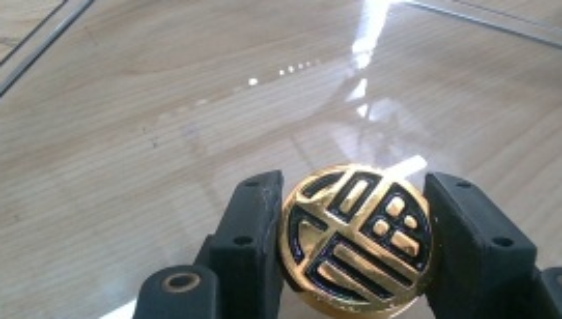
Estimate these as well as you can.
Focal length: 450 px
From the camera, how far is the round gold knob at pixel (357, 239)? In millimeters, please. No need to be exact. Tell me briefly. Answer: Looks like 92 mm.
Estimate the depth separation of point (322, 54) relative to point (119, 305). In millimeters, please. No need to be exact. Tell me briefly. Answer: Looks like 63 mm.
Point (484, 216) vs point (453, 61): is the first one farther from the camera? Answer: no
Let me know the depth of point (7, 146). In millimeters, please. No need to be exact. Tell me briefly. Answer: It's about 171 mm away.
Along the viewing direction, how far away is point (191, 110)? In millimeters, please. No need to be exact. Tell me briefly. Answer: Approximately 178 mm.
